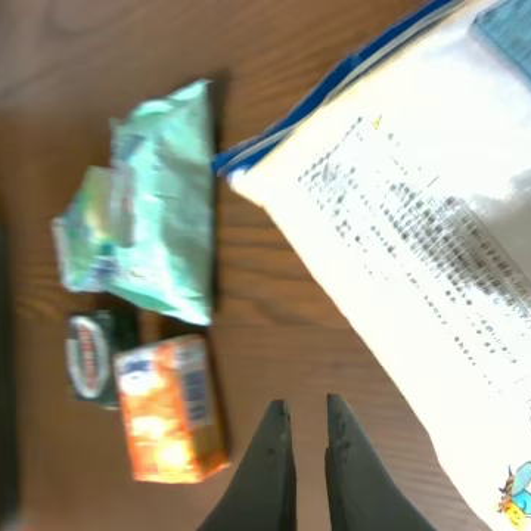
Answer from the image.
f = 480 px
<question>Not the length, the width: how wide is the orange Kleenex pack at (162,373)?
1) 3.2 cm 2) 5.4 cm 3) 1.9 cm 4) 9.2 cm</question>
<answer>2) 5.4 cm</answer>
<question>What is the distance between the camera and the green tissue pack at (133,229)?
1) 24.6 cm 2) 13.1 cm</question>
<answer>1) 24.6 cm</answer>
